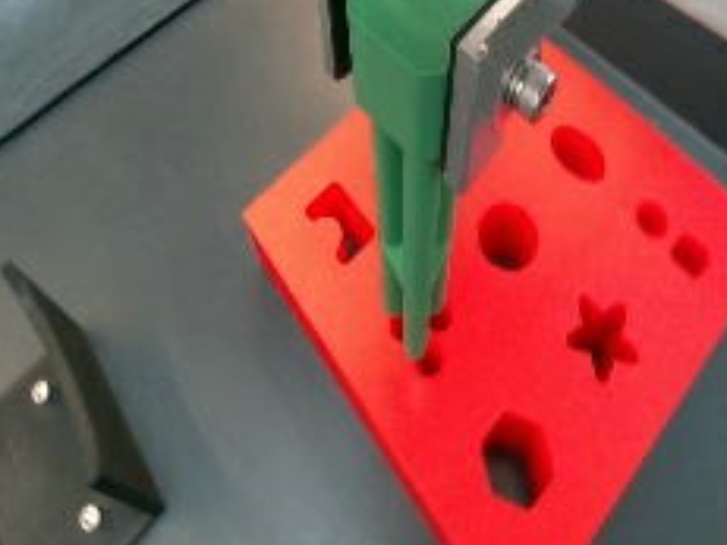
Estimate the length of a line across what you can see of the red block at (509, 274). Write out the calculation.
Physical span ≈ 22.8 cm
Opposite edges: (374, 434), (641, 119)
Span in pixels = sqrt((641 - 374)^2 + (434 - 119)^2) = 413 px
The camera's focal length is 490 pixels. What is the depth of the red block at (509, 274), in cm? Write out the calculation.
Depth = focal length * physical span / span in pixels = 490 * 22.8 / 413 = 27.1 cm
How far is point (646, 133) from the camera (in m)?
0.318
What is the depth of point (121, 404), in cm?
31.3
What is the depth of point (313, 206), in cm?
31.3
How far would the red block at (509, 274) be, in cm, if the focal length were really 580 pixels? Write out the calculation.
Depth = focal length * physical span / span in pixels = 580 * 22.8 / 413 = 32.0 cm
